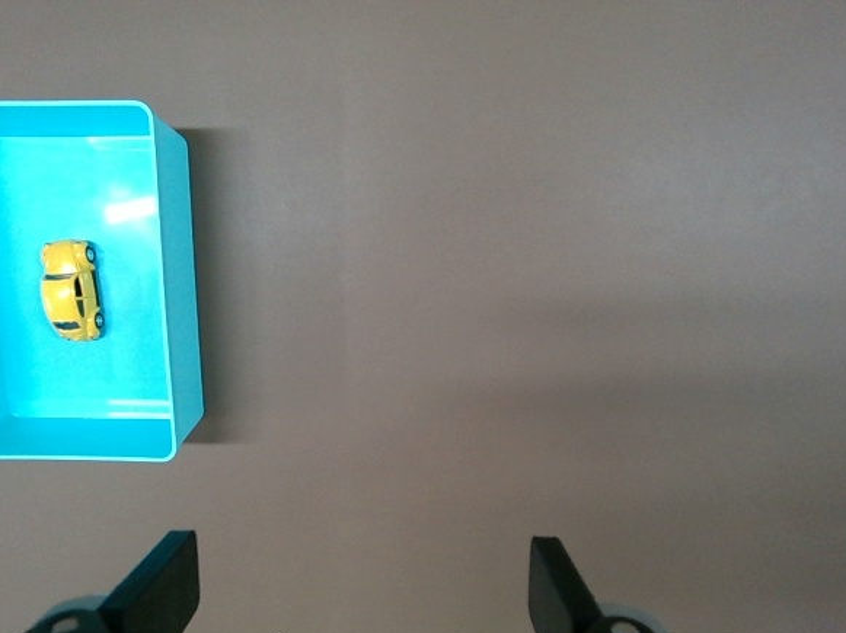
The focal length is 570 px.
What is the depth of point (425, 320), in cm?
60.4
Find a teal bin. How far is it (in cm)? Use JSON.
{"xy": [28, 175], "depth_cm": 58.3}
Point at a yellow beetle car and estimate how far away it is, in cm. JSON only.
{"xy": [70, 284], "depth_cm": 56.6}
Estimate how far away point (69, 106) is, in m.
0.48
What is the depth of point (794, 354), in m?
0.60
